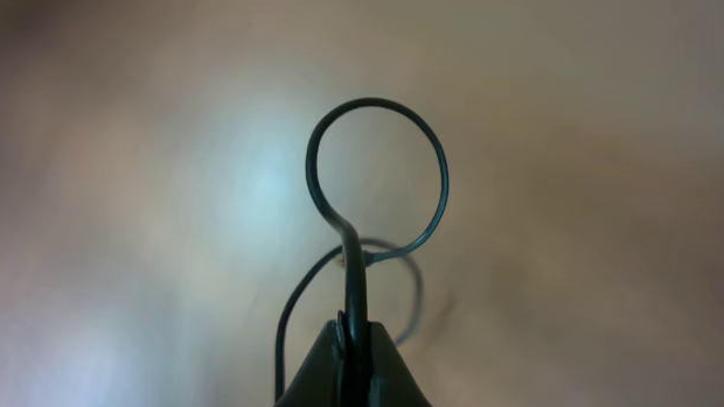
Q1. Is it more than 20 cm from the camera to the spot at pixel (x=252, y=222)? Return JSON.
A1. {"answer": true}

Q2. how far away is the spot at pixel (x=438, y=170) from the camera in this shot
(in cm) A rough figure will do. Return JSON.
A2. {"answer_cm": 45}

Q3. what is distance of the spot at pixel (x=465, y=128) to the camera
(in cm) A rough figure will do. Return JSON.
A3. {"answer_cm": 46}

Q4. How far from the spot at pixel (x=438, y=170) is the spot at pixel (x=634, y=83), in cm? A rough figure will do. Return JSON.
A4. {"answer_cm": 25}

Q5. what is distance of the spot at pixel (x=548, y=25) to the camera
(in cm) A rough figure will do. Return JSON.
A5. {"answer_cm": 49}

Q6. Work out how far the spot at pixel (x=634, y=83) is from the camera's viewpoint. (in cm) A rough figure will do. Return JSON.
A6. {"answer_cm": 45}

